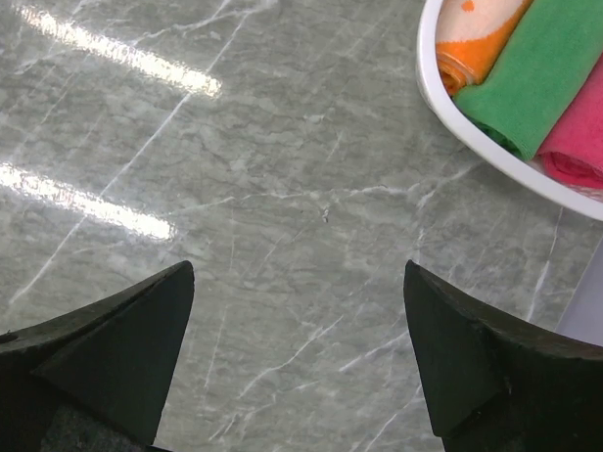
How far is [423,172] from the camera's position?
34.3cm

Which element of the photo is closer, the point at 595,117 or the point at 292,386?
the point at 595,117

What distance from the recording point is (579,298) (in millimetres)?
373

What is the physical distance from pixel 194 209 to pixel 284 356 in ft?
0.537

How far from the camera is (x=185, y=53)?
0.317 m

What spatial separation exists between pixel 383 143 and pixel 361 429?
28.8cm

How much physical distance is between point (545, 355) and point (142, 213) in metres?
0.334

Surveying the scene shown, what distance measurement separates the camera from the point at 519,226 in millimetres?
357

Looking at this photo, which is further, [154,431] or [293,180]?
[293,180]

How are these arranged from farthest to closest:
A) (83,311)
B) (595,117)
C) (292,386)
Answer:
(292,386), (595,117), (83,311)

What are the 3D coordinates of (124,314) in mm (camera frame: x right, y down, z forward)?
(-44, 22, 97)

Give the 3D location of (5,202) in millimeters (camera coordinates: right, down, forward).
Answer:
(-256, -21, 335)

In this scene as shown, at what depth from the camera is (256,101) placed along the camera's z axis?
12.85 inches

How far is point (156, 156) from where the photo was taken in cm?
33.2

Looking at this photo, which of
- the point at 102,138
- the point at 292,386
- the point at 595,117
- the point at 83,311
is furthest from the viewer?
the point at 292,386

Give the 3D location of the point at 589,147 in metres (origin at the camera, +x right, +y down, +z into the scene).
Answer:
(0.212, -0.058, 0.275)

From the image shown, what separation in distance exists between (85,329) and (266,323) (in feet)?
0.948

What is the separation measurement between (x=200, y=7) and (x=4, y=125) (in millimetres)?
191

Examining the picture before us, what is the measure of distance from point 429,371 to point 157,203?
0.936ft

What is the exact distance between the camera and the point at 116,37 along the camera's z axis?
0.313m

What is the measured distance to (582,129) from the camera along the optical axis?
10.95 inches

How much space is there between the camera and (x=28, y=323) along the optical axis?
357mm

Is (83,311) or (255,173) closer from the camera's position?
(83,311)
